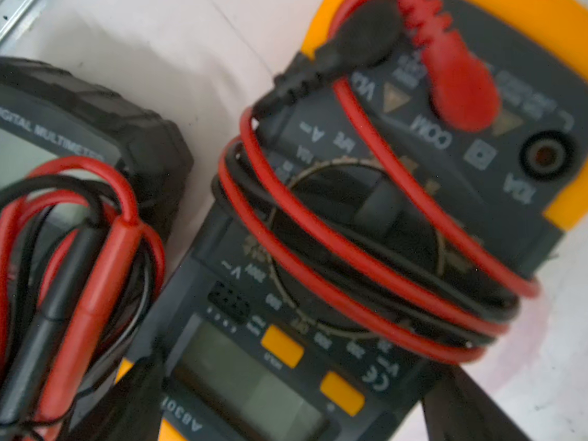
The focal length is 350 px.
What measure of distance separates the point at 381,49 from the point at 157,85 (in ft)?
0.264

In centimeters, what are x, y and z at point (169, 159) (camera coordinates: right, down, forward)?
(-3.4, -1.6, 9.5)

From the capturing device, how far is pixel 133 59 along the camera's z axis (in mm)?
109

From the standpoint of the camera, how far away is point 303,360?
0.087 metres

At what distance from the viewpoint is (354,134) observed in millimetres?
68

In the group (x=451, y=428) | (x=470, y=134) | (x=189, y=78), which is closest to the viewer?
(x=470, y=134)

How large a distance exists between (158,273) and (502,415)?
0.085 metres

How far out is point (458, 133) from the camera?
0.062 meters

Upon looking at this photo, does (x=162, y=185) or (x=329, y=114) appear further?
(x=162, y=185)

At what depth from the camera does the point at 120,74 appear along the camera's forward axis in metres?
0.111

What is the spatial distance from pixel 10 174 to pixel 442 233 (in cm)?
10.7

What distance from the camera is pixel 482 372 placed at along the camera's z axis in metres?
0.124

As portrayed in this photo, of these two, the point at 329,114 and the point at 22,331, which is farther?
the point at 22,331

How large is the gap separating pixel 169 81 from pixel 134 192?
0.042 meters

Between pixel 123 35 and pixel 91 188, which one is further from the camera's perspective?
pixel 123 35

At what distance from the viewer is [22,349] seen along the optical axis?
0.087 metres

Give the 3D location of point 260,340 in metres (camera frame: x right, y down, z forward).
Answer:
(-0.008, 0.026, 0.088)

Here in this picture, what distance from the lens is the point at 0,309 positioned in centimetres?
8.5

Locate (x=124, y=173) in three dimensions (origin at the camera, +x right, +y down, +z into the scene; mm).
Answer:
(-42, -11, 86)

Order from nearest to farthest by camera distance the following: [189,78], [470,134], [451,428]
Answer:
1. [470,134]
2. [451,428]
3. [189,78]

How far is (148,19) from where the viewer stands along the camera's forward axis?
0.105 m

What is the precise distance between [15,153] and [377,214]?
9.3cm
